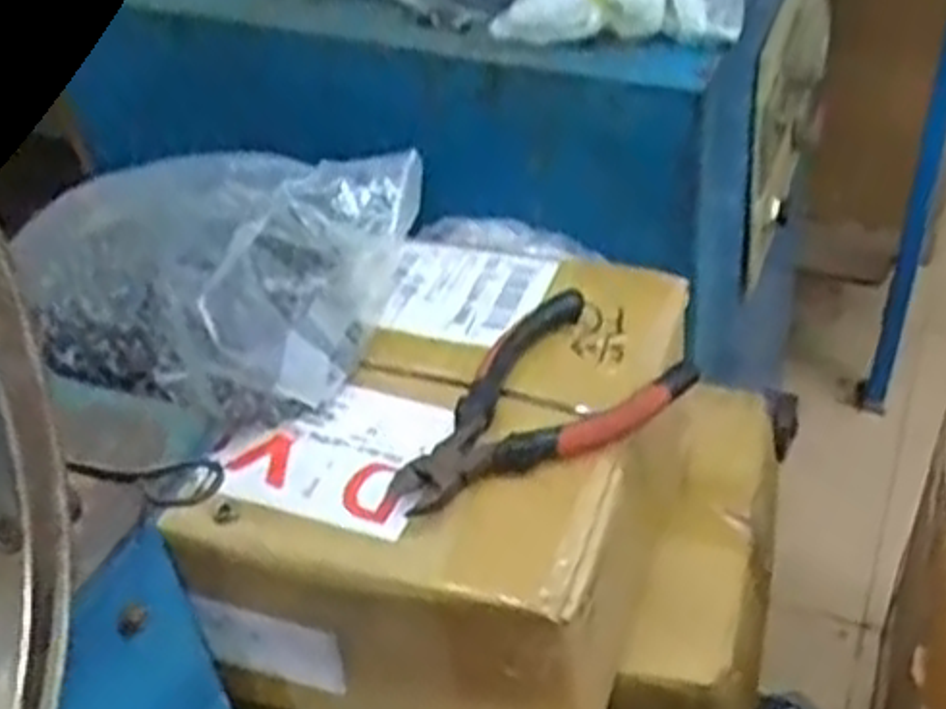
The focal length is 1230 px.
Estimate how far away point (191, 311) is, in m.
0.553
